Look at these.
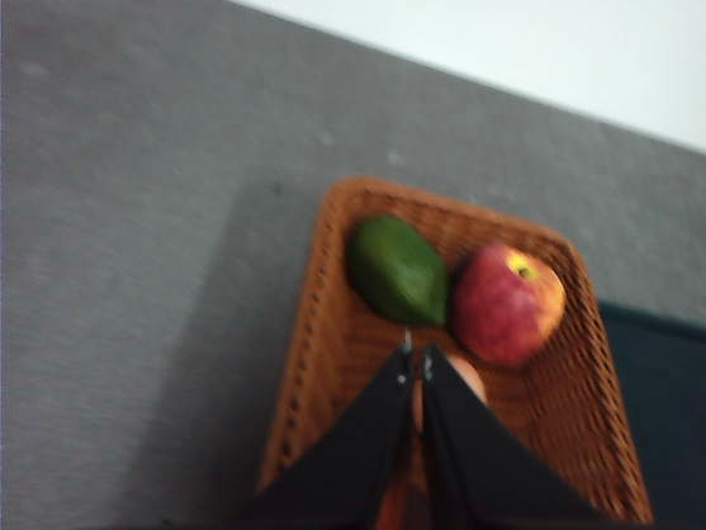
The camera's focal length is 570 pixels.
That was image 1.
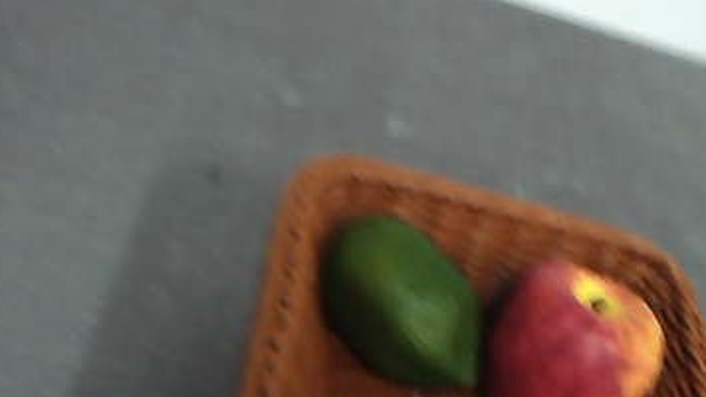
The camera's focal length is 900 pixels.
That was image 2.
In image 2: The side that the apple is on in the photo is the right.
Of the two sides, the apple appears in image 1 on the right.
